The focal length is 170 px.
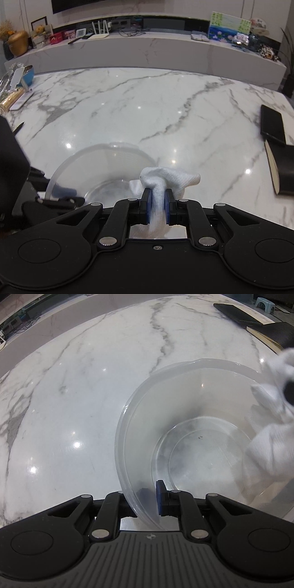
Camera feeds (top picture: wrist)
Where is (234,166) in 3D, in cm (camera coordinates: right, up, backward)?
(16.1, -3.6, -28.2)

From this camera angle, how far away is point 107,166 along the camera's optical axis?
0.253 metres

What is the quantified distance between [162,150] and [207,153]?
84mm

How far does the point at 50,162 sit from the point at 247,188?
377 mm

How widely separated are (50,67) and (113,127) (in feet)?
5.645

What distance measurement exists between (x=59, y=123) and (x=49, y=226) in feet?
1.216

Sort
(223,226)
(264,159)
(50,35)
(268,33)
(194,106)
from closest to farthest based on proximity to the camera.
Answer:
(223,226)
(264,159)
(194,106)
(268,33)
(50,35)

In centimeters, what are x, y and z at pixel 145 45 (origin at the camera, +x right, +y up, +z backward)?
(-2.9, 84.1, -122.2)

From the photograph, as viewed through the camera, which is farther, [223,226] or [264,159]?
[264,159]

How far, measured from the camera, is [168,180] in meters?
0.133

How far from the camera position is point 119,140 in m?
0.330

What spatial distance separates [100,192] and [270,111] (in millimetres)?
464

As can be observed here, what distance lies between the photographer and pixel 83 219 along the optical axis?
7.0cm

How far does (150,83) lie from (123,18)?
1.329 metres

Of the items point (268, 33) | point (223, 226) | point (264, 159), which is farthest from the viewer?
point (268, 33)

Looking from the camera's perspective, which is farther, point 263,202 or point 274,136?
point 274,136

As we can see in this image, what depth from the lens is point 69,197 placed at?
0.200 m

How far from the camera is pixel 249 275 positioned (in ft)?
0.104

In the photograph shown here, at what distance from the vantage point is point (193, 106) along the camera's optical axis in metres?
0.394

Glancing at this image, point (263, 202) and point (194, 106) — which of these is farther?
point (194, 106)

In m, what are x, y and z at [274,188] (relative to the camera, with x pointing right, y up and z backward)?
(0.238, -0.076, -0.244)

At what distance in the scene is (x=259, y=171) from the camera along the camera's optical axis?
0.892 ft

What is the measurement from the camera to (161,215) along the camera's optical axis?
121 millimetres
